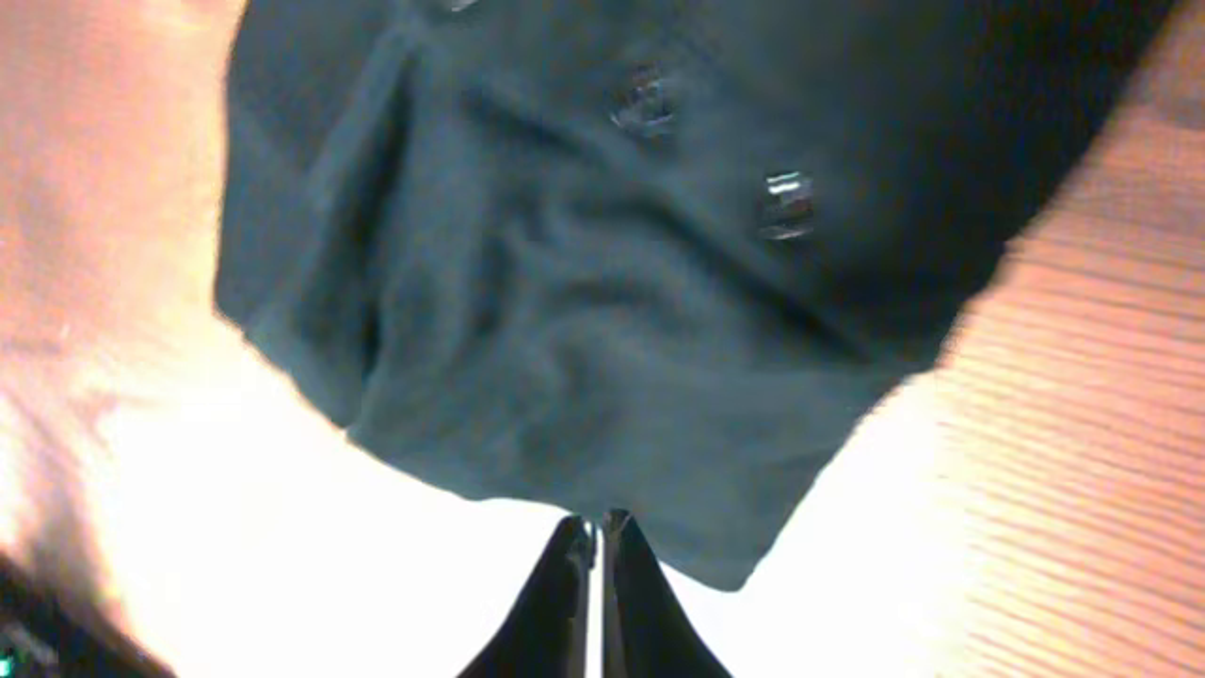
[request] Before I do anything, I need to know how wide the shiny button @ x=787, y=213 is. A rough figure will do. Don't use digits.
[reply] thirteen millimetres
